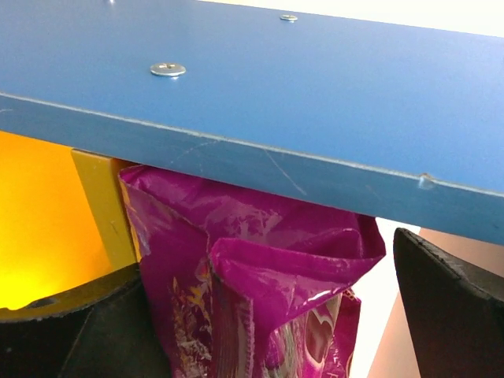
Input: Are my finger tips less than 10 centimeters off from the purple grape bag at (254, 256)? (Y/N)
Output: Y
